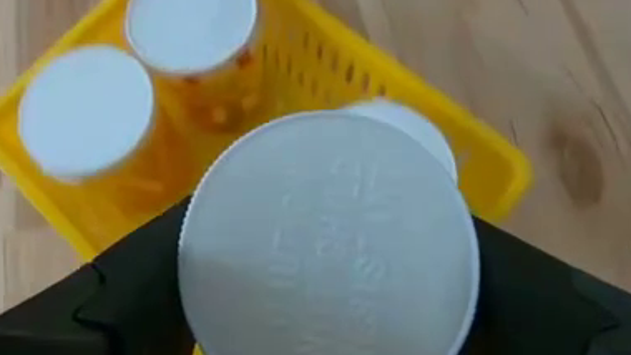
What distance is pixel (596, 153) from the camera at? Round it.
23 cm
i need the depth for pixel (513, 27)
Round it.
25 cm
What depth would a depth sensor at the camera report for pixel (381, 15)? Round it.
25 cm
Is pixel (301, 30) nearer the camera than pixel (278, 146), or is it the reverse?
Pixel (278, 146)
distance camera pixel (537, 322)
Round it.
7 cm
